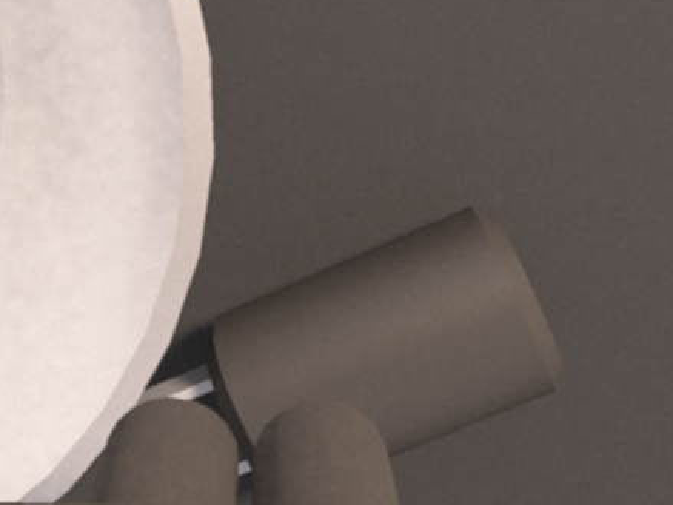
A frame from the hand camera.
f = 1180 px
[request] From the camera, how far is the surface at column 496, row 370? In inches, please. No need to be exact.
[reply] Roughly 6 inches.
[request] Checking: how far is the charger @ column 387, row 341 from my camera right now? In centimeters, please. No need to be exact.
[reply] Maybe 15 centimeters.
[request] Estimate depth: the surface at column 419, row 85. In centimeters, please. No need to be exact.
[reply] The camera is 16 centimeters from the surface at column 419, row 85.
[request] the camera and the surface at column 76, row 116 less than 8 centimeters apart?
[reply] no
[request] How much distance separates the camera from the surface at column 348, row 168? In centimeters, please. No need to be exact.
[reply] Depth: 17 centimeters.
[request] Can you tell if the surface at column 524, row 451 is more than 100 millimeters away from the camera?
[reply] yes
